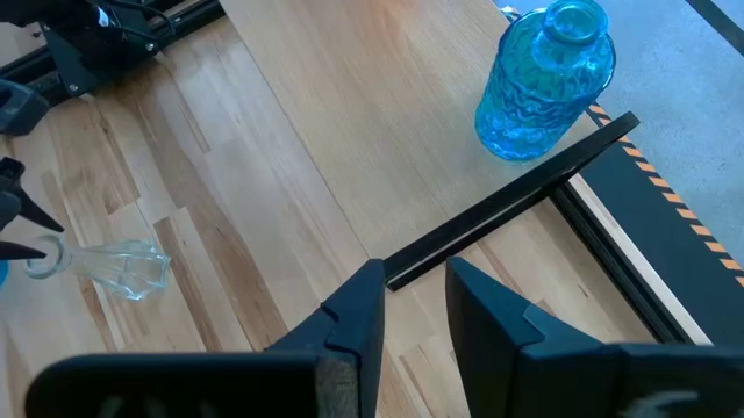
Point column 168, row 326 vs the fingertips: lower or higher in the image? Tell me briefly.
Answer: Point column 168, row 326 is lower in the image.
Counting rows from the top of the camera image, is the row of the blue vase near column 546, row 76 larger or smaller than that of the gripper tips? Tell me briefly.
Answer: The row number is smaller for the blue vase near column 546, row 76.
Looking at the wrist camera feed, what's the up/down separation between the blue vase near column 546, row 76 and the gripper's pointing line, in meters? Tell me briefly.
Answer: 0.052 m up relative to the gripper axis.
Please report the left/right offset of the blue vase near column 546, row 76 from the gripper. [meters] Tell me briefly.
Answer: 0.076 m right.
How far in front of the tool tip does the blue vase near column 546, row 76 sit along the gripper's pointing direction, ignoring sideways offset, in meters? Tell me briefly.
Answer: Roughly 0.111 m.
